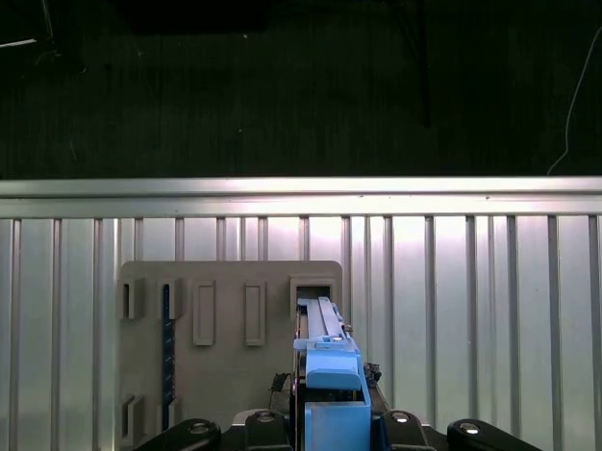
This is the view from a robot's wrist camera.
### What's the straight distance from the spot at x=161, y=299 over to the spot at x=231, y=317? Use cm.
6.4 cm

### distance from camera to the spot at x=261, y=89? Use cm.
119.5 cm

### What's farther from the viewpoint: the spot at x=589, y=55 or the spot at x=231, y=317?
the spot at x=589, y=55

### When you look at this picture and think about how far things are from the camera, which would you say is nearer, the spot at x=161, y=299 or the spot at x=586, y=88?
the spot at x=161, y=299

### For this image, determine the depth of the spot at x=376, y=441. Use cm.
12.0 cm

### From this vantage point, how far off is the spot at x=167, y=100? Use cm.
119.2 cm

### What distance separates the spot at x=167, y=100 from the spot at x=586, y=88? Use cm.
133.0 cm

